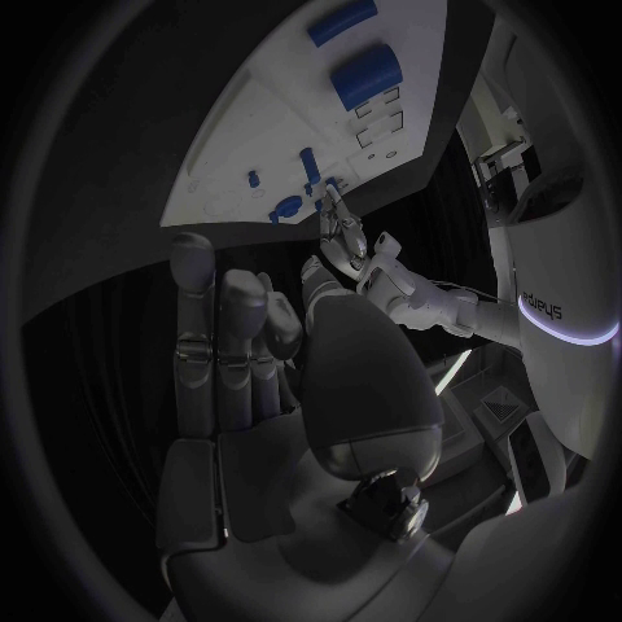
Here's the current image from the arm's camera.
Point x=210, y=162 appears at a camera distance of 13.7 centimetres.
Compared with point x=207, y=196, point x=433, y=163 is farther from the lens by 14.6 centimetres.
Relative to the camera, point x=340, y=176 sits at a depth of 30.3 centimetres.
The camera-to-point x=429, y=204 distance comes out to 107.1 centimetres.
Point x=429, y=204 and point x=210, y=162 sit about 151.8 centimetres from each other.
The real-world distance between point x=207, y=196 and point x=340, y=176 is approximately 24.3 centimetres.
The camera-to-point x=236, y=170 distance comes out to 16.9 centimetres.
